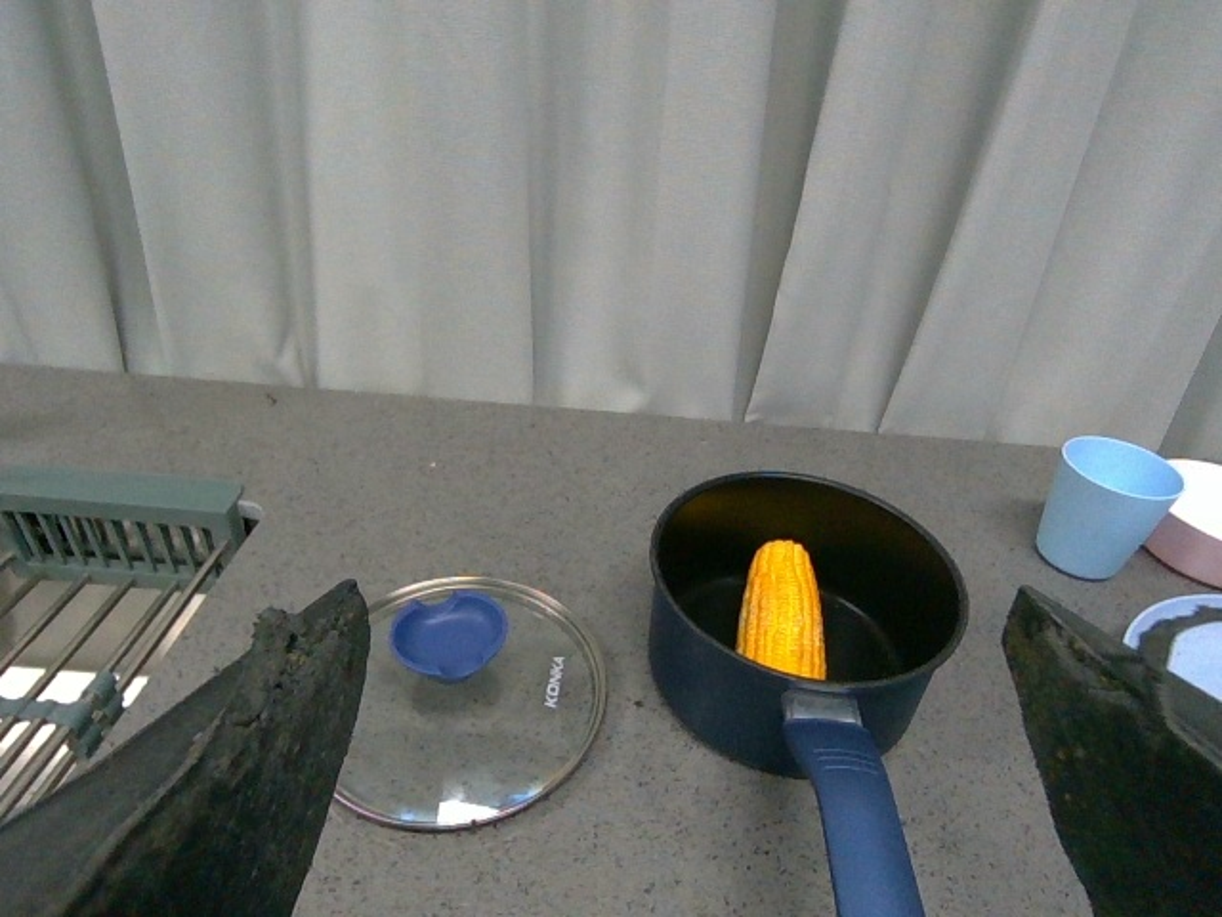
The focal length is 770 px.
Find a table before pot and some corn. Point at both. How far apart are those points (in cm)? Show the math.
Table before pot: at (388, 491), depth ≈ 58.8 cm
Corn: at (783, 612), depth ≈ 41.2 cm
Offset across the image ≈ 27.1 cm
Depth offset = 58.8 - 41.2 = 17.6 cm
Distance = √(offset across the image² + depth offset²) = √(27.1² + 17.6²) = 32.3 cm
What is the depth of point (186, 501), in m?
0.559
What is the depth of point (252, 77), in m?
0.581
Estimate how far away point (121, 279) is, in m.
0.687
